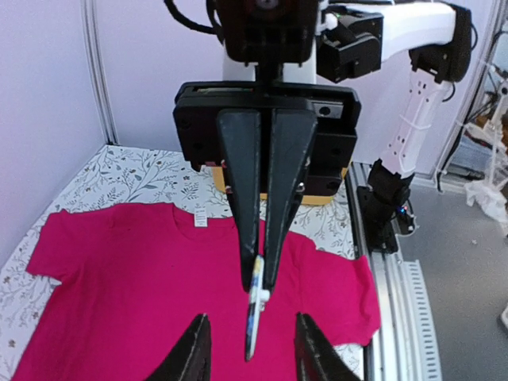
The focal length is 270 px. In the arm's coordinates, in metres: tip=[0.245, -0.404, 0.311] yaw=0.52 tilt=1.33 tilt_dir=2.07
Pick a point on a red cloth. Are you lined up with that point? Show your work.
Red cloth: at (138, 271)
Where the gripper would land if lowered straight down: (252, 323)
Error right in the image ≈ -0.183 m
Error up in the image ≈ 0.199 m
Image right, in the arm's axes = (cos(yaw), sin(yaw)) = (cos(0.52), sin(0.52)) = (0.868, 0.497)
Image up, in the arm's axes = (-sin(yaw), cos(yaw)) = (-0.497, 0.868)
Move = error right × image right + error up × image up = -0.183 × (0.868, 0.497) + 0.199 × (-0.497, 0.868) = (-0.258, 0.082) m
Target = tip + move = (0.245, -0.404) + (-0.258, 0.082) = (-0.013, -0.322) m
Distance to move = √((-0.258)² + 0.082²) = 0.271 m
Lined up (within 0.02 m)? 0.271 ≥ 0.02, so no
